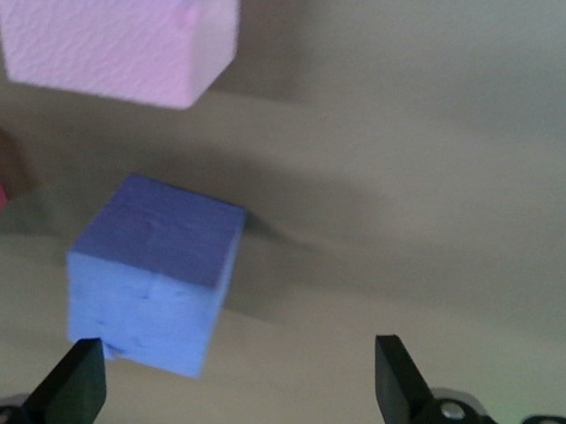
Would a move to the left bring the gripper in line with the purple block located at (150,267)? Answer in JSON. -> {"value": true}
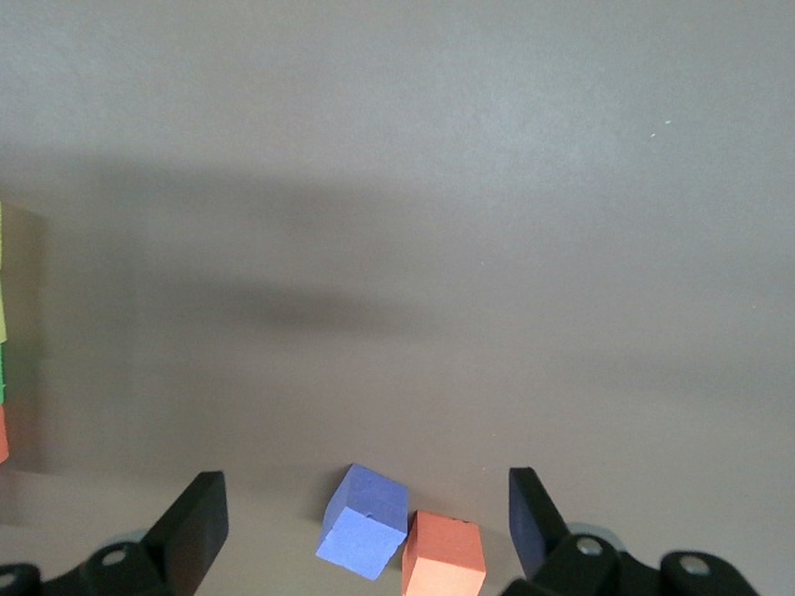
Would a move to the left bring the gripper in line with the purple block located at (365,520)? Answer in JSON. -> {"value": true}
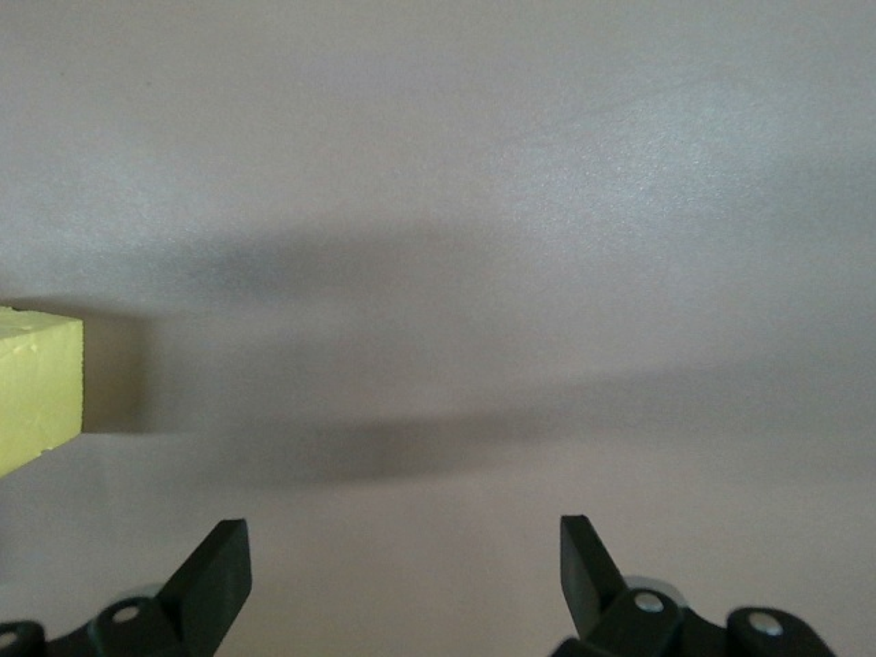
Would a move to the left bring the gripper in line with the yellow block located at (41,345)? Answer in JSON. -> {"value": true}
